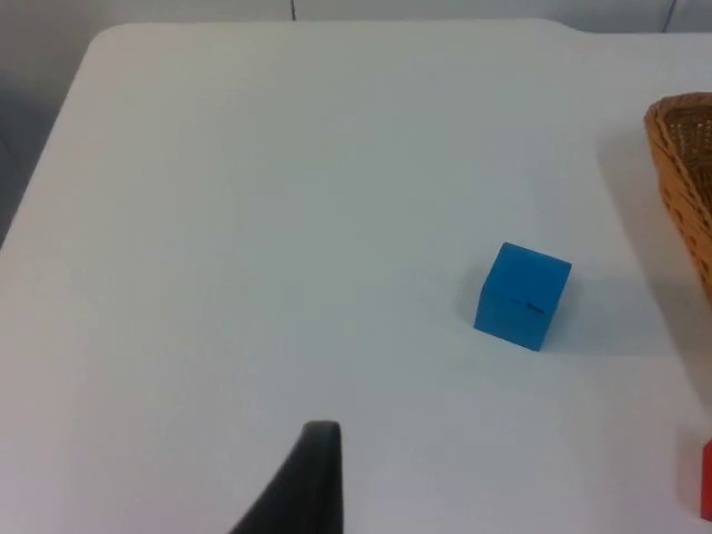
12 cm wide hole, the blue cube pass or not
yes
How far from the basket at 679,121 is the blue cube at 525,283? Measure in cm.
That's roughly 21.2 cm.
